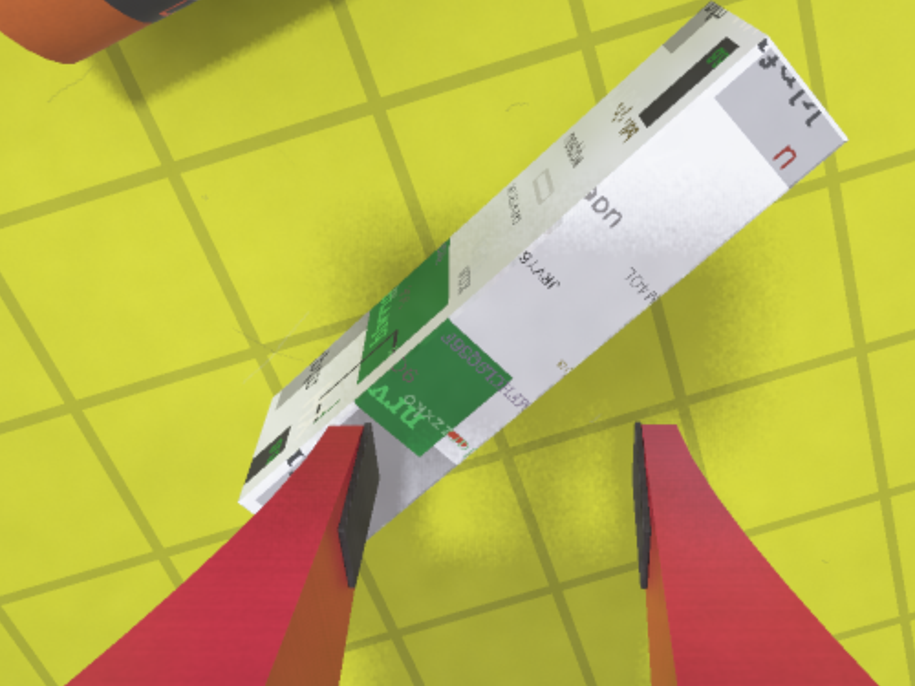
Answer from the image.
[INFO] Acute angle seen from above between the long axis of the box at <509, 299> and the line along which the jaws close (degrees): 42
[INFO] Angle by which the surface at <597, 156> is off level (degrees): 90
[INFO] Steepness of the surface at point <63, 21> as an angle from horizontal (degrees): 49
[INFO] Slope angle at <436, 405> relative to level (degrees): 0
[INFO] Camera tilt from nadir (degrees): 27
